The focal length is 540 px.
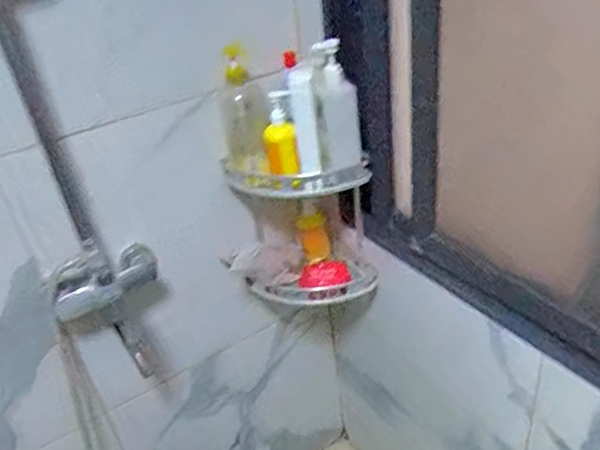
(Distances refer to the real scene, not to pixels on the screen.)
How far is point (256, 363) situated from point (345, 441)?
1.573 feet

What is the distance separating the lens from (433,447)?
153.1 centimetres

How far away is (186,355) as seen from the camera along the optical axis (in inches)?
48.01

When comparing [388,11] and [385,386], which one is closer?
[388,11]

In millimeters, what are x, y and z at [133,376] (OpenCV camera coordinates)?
(-351, 319, 1133)

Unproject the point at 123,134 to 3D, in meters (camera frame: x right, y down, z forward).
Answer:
(-0.318, -0.164, 0.969)

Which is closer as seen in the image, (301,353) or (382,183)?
(382,183)

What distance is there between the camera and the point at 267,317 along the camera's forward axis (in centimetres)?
136.3

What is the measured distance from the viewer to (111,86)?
2.741ft

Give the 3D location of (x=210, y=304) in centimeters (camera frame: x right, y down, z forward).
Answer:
(-20.5, 18.3, 123.2)

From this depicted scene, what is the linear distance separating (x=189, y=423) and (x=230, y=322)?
284 mm

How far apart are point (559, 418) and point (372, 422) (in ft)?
2.879

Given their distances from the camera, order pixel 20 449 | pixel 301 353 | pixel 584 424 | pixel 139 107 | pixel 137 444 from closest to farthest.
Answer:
pixel 584 424, pixel 139 107, pixel 20 449, pixel 137 444, pixel 301 353

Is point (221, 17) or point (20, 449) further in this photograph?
point (20, 449)

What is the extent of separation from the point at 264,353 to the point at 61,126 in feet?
2.696

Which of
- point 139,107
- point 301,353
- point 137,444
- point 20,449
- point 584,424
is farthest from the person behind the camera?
point 301,353

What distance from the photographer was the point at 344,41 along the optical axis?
86.7 centimetres

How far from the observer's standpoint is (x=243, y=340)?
1.354m

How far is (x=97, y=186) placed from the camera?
1.077m

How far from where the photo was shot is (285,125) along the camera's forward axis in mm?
996

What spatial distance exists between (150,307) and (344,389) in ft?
2.741

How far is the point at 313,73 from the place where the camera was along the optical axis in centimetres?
90.9

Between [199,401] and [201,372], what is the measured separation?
9.0cm
